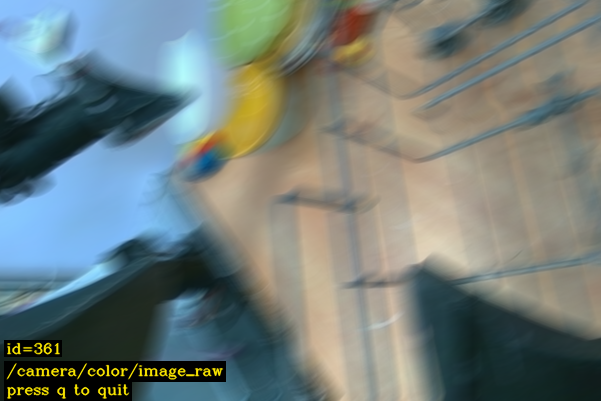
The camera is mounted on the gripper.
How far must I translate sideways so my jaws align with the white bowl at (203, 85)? 98 mm left
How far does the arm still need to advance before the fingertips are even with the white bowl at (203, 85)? 281 mm
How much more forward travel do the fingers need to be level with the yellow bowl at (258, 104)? 363 mm
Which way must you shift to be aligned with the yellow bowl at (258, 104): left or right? Left
